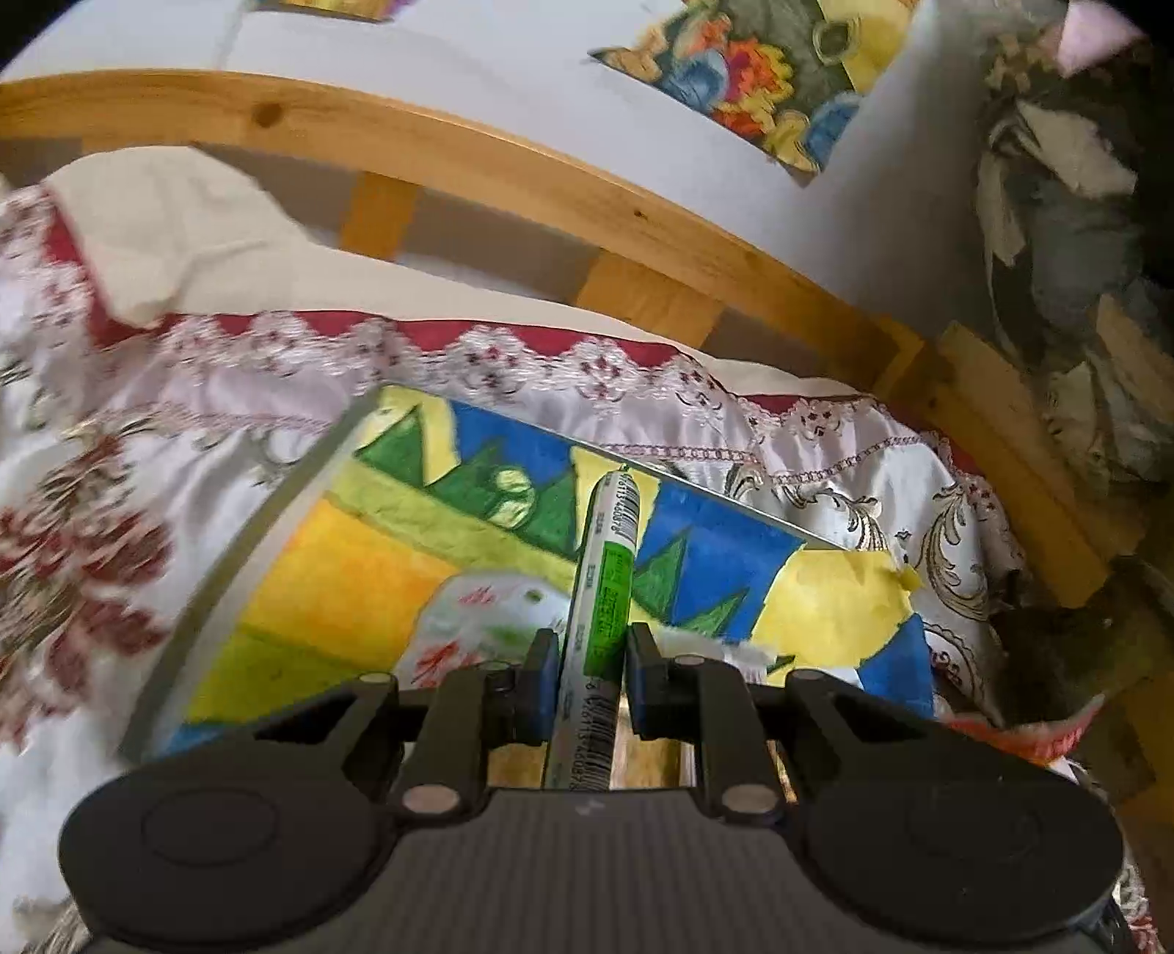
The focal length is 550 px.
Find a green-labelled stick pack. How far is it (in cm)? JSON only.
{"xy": [604, 602], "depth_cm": 15.0}
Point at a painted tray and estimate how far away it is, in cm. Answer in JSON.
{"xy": [243, 580], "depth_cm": 20.3}
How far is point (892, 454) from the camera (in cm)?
37.0
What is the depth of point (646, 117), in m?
0.364
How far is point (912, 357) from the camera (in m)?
0.473
